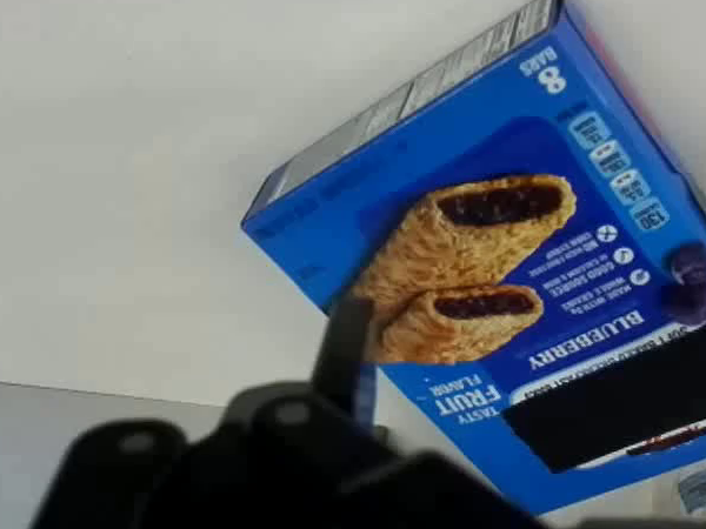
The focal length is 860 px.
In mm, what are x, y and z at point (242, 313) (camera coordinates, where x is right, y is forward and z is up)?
(-51, 419, -23)

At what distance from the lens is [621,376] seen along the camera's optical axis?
1.094 ft

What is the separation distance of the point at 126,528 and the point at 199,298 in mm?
326

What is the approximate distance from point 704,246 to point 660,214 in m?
0.021

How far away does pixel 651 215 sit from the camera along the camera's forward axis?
0.288 m

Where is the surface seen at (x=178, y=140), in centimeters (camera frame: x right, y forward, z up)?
(-7.1, 36.5, 5.2)

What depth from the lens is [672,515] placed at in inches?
15.79

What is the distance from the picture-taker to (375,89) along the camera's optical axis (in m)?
0.329

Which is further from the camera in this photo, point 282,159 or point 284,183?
point 282,159

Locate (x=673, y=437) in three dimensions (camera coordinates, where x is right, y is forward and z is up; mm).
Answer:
(134, 350, -72)

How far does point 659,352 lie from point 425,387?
9.6cm

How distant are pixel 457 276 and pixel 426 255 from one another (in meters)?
0.014

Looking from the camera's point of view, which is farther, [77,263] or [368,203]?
[77,263]

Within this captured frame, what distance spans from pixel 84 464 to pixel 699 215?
0.243m

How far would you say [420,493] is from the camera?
0.303ft

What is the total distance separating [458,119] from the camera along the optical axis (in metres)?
0.282

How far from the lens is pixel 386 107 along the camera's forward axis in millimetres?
314

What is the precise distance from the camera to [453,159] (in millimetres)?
291

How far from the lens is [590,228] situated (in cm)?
29.5

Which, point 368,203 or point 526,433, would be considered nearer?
point 368,203

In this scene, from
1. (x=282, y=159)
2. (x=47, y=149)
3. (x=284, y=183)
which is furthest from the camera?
(x=47, y=149)

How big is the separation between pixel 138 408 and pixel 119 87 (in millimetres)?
187

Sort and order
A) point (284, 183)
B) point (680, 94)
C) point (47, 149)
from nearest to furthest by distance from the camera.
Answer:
point (680, 94)
point (284, 183)
point (47, 149)
